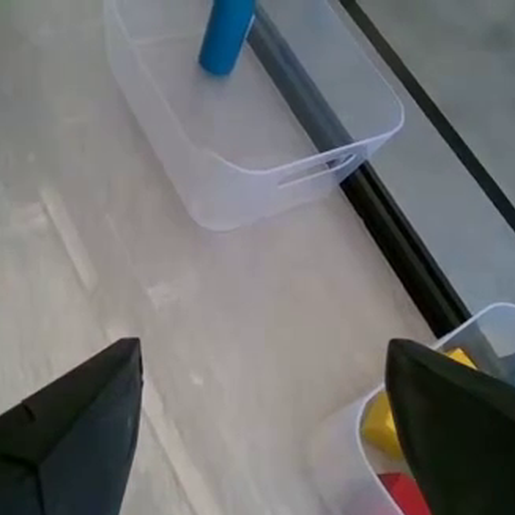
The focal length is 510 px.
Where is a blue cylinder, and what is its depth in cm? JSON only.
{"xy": [226, 35], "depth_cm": 37.7}
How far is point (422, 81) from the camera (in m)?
1.814
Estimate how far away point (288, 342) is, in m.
0.327
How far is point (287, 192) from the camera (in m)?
0.329
